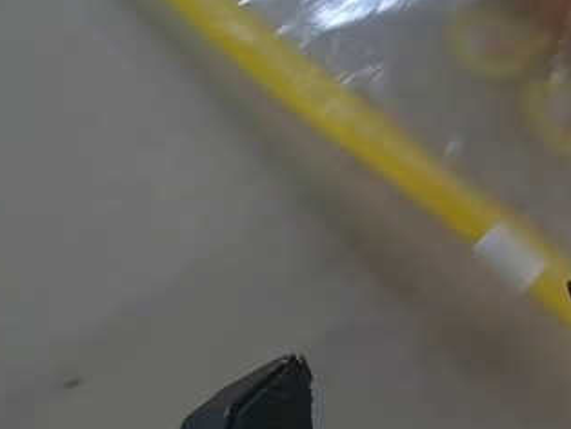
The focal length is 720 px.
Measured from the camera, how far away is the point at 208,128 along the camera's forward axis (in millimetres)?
156

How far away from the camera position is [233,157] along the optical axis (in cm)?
15.4

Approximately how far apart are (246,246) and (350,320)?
1.01 inches

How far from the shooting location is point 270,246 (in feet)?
0.473

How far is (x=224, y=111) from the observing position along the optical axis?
158 millimetres

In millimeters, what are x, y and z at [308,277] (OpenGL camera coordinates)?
(5, -12, -141)

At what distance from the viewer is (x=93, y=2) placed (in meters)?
0.168

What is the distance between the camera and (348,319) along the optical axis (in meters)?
0.136

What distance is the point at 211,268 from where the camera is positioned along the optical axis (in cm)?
14.1

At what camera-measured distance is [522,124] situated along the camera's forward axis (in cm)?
16.4

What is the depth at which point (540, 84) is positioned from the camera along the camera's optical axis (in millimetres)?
168

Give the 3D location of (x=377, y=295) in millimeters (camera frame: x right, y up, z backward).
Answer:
(18, -16, -140)

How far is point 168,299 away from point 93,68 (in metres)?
0.055

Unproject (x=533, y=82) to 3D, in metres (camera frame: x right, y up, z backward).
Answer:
(0.059, 0.032, -0.169)
